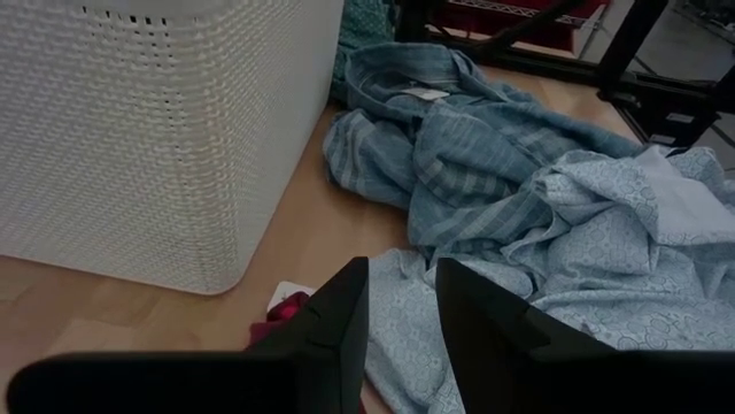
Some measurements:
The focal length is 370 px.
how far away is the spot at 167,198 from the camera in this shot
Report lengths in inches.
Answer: 7.1 in, roughly.
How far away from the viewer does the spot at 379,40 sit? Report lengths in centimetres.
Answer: I'd estimate 52.3 cm.
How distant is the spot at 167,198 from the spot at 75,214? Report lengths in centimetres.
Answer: 6.1 cm or so.
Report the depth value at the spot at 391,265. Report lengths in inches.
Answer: I'd estimate 10.8 in.
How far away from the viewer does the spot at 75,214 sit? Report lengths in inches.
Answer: About 7.7 in from the camera.
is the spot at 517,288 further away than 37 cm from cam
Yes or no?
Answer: no
